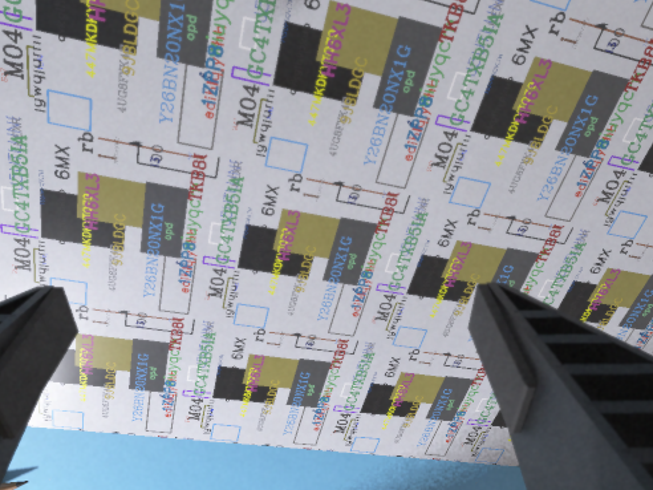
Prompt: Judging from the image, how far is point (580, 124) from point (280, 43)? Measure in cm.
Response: 9.6 centimeters

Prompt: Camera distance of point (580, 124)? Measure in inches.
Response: 6.0 inches

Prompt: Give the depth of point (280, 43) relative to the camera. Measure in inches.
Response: 5.2 inches

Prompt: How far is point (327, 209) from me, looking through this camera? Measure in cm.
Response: 15.7 centimeters

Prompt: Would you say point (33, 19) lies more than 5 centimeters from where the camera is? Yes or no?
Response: Yes

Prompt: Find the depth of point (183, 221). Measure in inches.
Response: 6.1 inches

